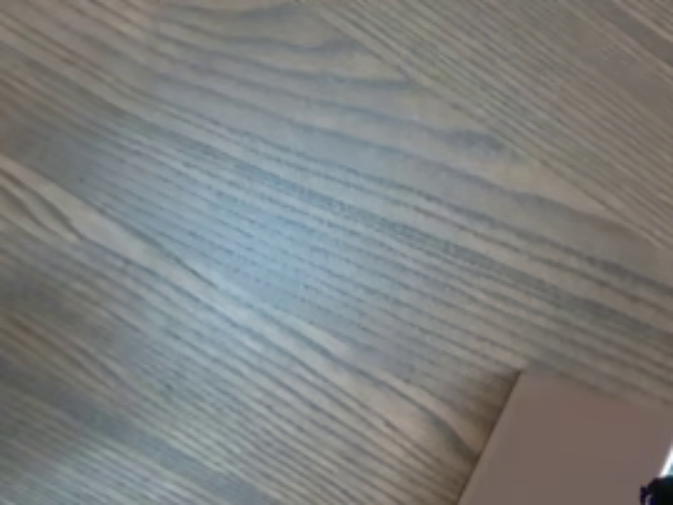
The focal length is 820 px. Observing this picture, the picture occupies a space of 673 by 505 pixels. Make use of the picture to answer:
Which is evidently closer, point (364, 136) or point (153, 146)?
point (153, 146)

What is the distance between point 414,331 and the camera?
374 millimetres

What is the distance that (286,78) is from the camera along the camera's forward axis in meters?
0.353

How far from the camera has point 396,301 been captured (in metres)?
0.371

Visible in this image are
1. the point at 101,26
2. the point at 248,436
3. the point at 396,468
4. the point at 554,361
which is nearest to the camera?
the point at 101,26

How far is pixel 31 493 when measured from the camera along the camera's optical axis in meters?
0.319

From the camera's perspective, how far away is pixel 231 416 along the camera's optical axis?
346 mm

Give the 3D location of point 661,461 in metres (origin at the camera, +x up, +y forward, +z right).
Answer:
(-0.071, 0.293, 0.109)

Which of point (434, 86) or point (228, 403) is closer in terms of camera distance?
point (228, 403)

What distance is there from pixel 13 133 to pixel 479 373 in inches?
9.09

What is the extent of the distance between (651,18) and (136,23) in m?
0.253

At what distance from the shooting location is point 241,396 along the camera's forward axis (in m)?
0.348

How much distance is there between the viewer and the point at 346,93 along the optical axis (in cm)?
36.2

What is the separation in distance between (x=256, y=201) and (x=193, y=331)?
2.42 inches

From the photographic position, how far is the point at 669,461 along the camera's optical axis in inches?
11.49

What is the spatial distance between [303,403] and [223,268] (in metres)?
0.069

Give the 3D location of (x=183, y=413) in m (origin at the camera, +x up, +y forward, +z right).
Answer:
(-0.068, 0.340, -0.065)

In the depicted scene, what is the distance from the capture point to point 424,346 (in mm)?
376

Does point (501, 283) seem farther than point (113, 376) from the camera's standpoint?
Yes

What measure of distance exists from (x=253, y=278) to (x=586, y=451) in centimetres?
14.7

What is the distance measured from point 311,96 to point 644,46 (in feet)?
0.569

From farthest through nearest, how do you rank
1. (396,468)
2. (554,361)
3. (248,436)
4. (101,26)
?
(554,361) → (396,468) → (248,436) → (101,26)

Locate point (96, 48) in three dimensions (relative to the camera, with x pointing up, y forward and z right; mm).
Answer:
(85, 325, -100)
